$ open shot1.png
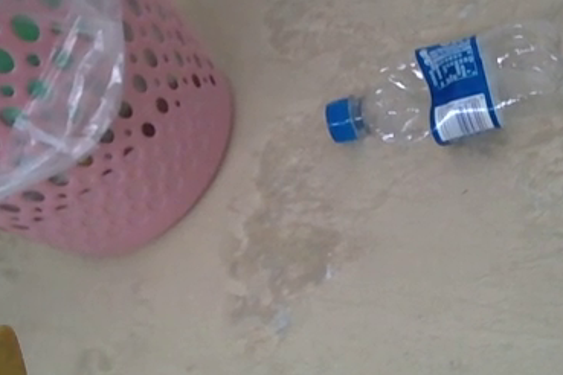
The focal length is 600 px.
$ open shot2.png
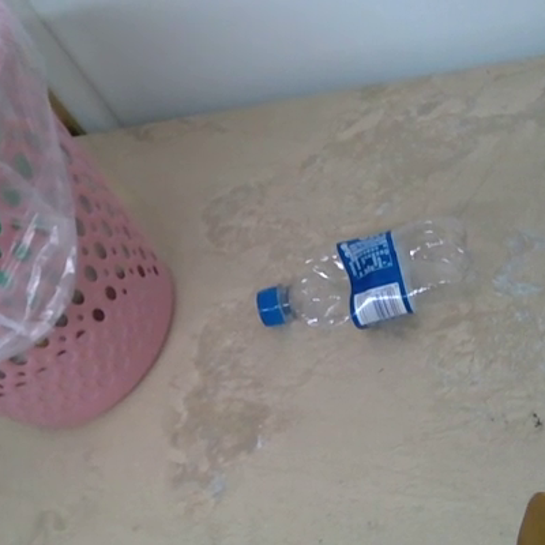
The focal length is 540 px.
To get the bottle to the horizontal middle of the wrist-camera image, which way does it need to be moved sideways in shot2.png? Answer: left
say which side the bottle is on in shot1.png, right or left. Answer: right
